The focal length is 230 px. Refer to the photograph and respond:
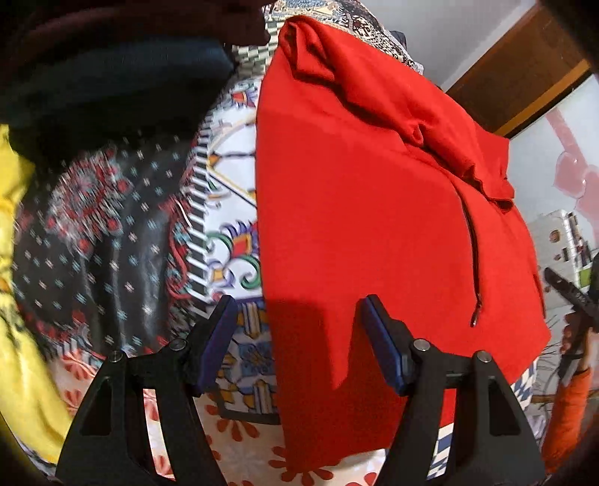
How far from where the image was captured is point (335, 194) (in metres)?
0.143

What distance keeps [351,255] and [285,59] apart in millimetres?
220

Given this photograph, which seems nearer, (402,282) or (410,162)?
(402,282)

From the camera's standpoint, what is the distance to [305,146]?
150 mm

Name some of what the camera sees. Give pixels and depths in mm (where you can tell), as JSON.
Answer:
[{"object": "large red zip jacket", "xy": [367, 209], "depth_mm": 145}, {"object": "yellow garment", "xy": [18, 361]}, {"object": "patterned bedspread", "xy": [232, 209]}]

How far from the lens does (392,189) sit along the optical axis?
0.508 ft

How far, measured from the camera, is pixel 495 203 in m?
0.250

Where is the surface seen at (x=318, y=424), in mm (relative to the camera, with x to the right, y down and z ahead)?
(10, 98, 93)

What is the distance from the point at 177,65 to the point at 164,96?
0.109 feet

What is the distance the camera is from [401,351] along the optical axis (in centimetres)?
7.0

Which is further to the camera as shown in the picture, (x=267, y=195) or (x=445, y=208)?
(x=445, y=208)

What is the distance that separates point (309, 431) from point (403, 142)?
0.250 m

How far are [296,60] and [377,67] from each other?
9.6cm

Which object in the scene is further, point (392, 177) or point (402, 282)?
point (392, 177)

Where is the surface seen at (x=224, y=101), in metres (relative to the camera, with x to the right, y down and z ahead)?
(-0.070, -0.128, 0.175)

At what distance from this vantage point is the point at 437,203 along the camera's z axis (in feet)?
0.528

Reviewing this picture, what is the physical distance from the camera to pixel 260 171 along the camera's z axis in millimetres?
140

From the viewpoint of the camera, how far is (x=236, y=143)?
15.3 centimetres
